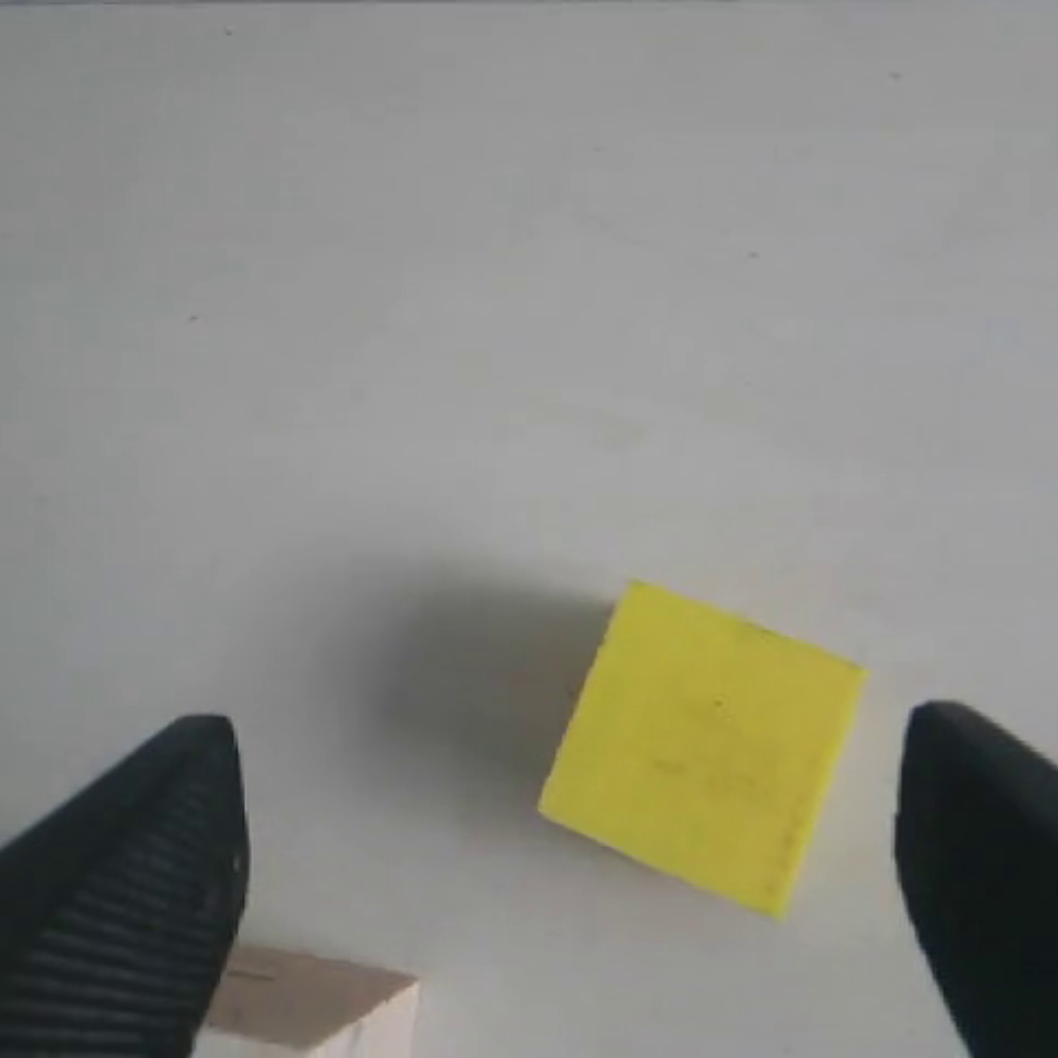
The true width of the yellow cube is 5.9 cm.
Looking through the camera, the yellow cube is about 25.1 cm away.
